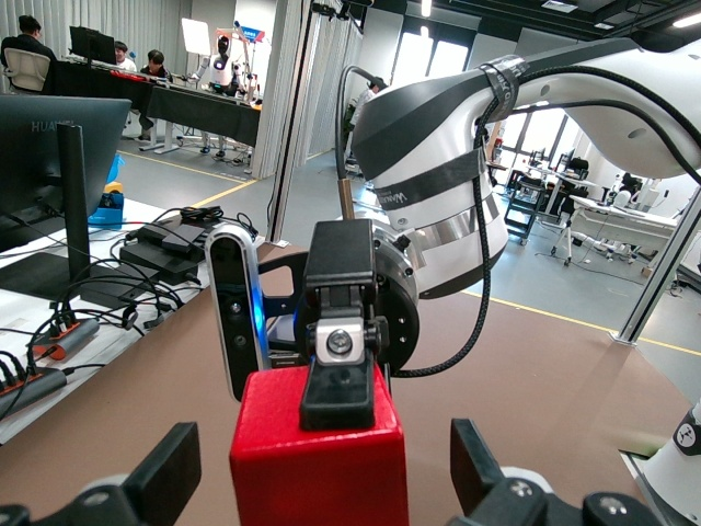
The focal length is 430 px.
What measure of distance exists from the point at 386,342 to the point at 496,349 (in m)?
0.944

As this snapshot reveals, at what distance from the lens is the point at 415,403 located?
82.7 centimetres

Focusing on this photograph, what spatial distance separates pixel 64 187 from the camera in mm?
878

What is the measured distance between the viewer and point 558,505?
4.08 inches

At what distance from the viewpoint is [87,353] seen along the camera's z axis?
74.1 cm

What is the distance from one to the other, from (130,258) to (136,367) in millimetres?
415

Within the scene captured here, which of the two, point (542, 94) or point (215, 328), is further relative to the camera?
point (215, 328)

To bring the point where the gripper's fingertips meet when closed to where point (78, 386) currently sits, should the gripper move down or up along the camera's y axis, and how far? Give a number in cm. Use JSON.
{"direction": "down", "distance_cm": 12.5}

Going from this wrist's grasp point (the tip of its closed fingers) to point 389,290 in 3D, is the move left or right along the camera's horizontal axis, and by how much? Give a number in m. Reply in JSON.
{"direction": "right", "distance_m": 0.034}

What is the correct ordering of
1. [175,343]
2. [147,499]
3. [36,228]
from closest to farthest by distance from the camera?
[147,499], [175,343], [36,228]

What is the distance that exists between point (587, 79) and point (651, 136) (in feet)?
0.283

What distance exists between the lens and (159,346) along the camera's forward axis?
2.641ft

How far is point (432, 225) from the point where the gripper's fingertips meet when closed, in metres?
0.229

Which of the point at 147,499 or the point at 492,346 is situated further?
the point at 492,346

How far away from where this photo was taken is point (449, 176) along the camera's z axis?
0.345 metres

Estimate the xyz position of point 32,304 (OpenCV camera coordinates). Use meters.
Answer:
(-0.635, 0.071, 0.830)

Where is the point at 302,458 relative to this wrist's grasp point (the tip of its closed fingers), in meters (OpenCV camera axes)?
(-0.006, -0.001, -0.029)

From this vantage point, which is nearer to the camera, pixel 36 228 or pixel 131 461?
pixel 131 461

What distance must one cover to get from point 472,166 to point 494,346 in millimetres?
881

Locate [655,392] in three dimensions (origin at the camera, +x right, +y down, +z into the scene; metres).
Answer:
(0.784, 0.325, 1.093)

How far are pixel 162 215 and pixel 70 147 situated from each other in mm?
485

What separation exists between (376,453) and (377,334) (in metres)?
0.051

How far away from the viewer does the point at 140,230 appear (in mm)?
1140

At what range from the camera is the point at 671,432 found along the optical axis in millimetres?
937

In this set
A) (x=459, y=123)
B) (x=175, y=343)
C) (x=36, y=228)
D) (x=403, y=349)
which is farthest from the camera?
(x=36, y=228)

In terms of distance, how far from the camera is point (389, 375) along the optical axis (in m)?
0.303

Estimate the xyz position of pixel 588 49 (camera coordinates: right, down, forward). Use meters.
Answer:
(0.215, -0.199, 0.385)
